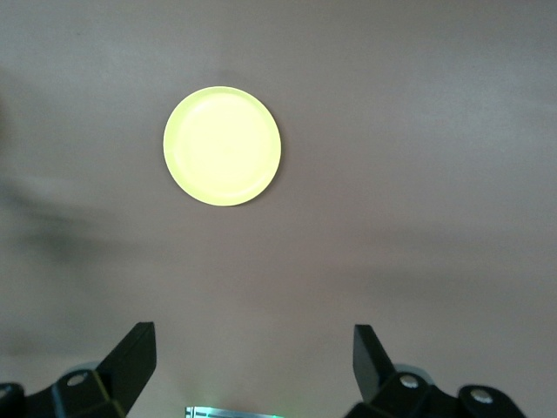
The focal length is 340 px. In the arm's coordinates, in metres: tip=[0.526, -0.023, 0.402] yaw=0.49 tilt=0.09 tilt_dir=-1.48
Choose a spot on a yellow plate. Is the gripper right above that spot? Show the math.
Yellow plate: at (221, 144)
Where the gripper would land: (279, 199)
Offset right in the image ≈ -0.092 m
Offset up in the image ≈ 0.091 m
Image right, in the arm's axes = (cos(yaw), sin(yaw)) = (cos(0.49), sin(0.49)) = (0.882, 0.471)
Image up, in the arm's axes = (-sin(yaw), cos(yaw)) = (-0.471, 0.882)
Move = offset right × image right + offset up × image up = -0.092 × (0.882, 0.471) + 0.091 × (-0.471, 0.882) = (-0.124, 0.037) m
Target = tip + move = (0.526, -0.023) + (-0.124, 0.037) = (0.402, 0.014) m
Distance to move = √((-0.124)² + 0.037²) = 0.129 m
Lined up (within 0.02 m)? 0.129 ≥ 0.02, so no
